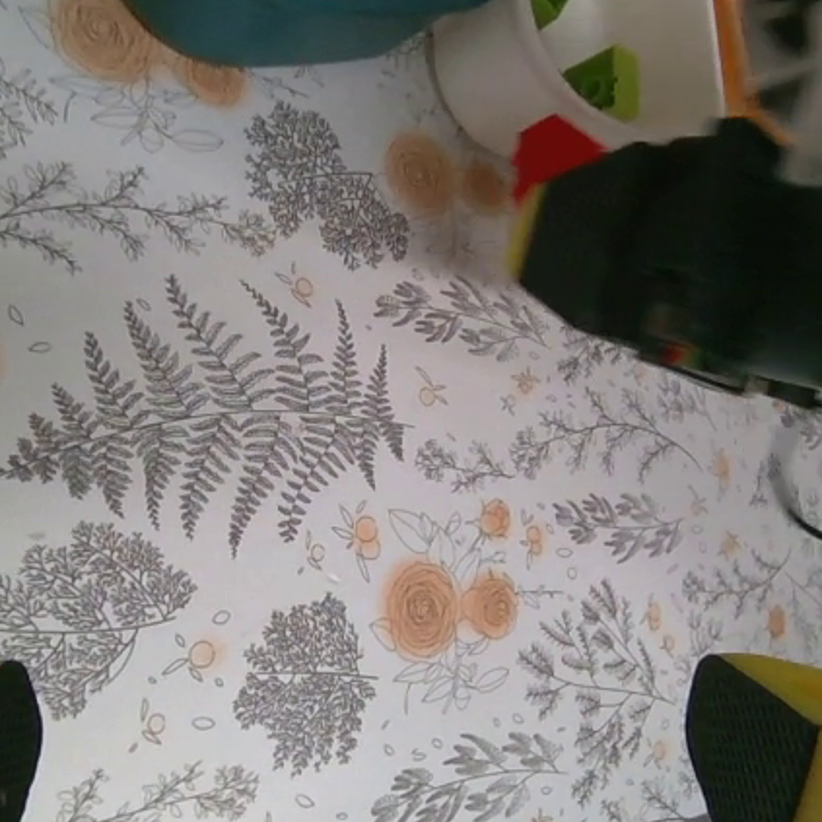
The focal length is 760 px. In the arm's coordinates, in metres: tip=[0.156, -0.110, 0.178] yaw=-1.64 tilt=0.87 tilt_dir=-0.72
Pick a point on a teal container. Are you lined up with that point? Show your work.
Teal container: at (234, 6)
Going straight down, the gripper lands at: (33, 621)
Offset right in the picture ≈ 0.037 m
Offset up in the picture ≈ 0.195 m
Picture right, in the arm's axes = (cos(yaw), sin(yaw)) = (cos(-1.64), sin(-1.64)) = (-0.069, -0.998)
Picture up, in the arm's axes = (-sin(yaw), cos(yaw)) = (0.998, -0.069)
Move = offset right · picture right + offset up · picture up = 0.037 · (-0.069, -0.998) + 0.195 · (0.998, -0.069) = (0.192, -0.050) m
New position = tip + move = (0.156, -0.110) + (0.192, -0.050) = (0.348, -0.160) m
Length of the move = √(0.192² + (-0.050)²) = 0.198 m
Lined up (within 0.02 m)? 0.198 ≥ 0.02, so no
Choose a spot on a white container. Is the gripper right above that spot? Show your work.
White container: at (498, 65)
Going straight down, the gripper lands at: (33, 621)
Offset right in the picture ≈ 0.163 m
Offset up in the picture ≈ 0.226 m
Picture right, in the arm's axes = (cos(yaw), sin(yaw)) = (cos(-1.64), sin(-1.64)) = (-0.069, -0.998)
Picture up, in the arm's axes = (-sin(yaw), cos(yaw)) = (0.998, -0.069)
Move = offset right · picture right + offset up · picture up = 0.163 · (-0.069, -0.998) + 0.226 · (0.998, -0.069) = (0.214, -0.178) m
New position = tip + move = (0.156, -0.110) + (0.214, -0.178) = (0.370, -0.288) m
Length of the move = √(0.214² + (-0.178)²) = 0.278 m
Lined up (within 0.02 m)? 0.278 ≥ 0.02, so no
